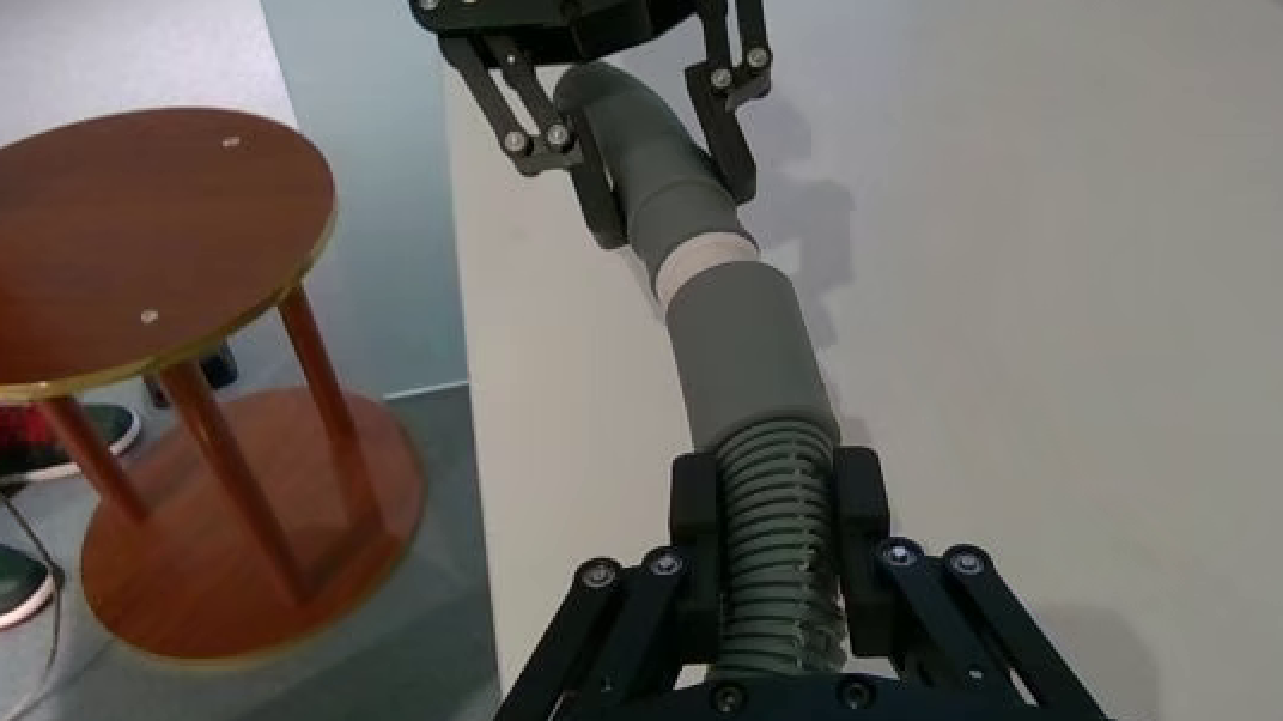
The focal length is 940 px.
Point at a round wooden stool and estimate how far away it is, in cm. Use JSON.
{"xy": [137, 238], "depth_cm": 83.6}
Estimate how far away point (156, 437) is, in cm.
121.7
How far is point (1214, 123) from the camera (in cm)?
47.4
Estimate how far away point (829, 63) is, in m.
0.515
